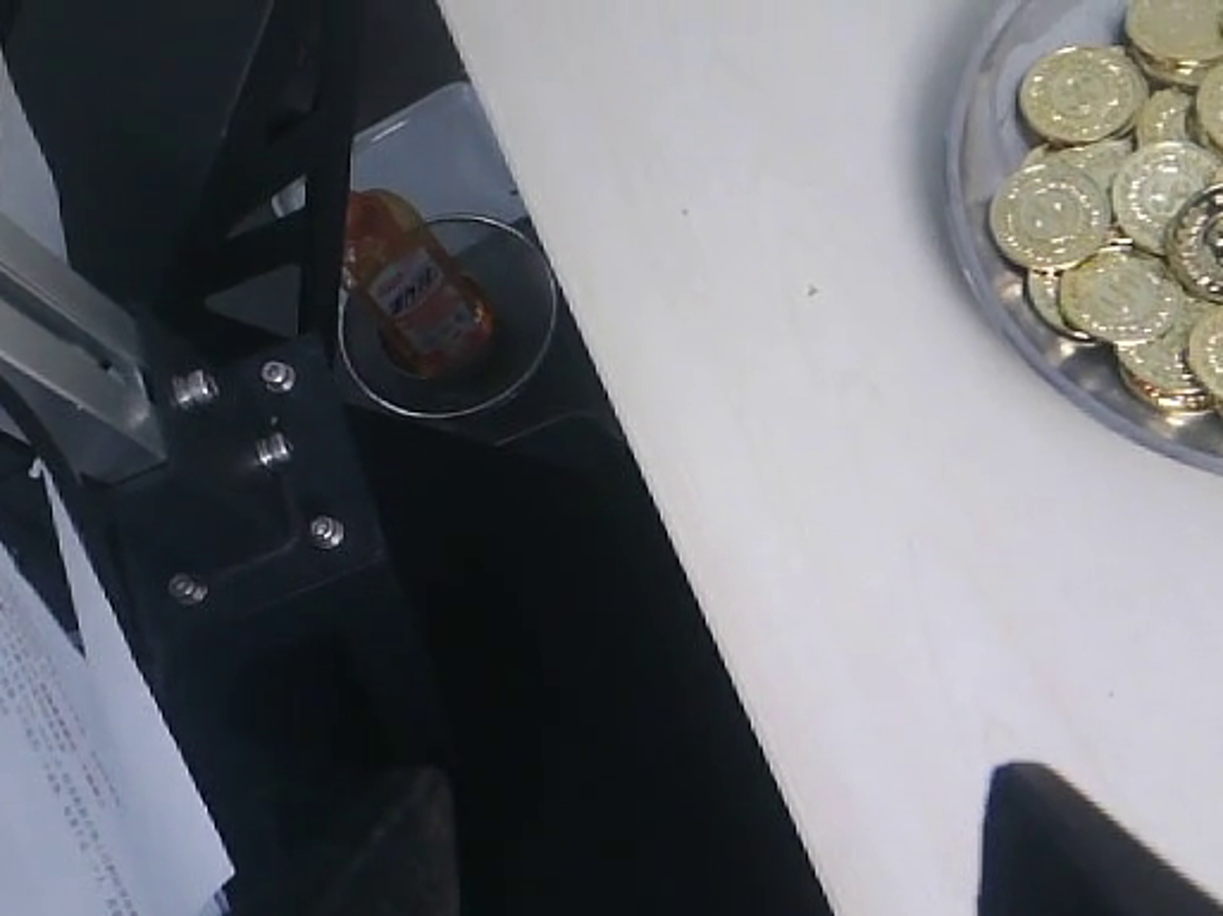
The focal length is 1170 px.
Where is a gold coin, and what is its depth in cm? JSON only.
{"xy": [1050, 215], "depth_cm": 35.1}
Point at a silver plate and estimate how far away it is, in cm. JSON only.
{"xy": [985, 144], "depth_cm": 36.3}
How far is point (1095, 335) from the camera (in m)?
0.339
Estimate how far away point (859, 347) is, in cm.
35.5
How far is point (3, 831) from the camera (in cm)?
34.3
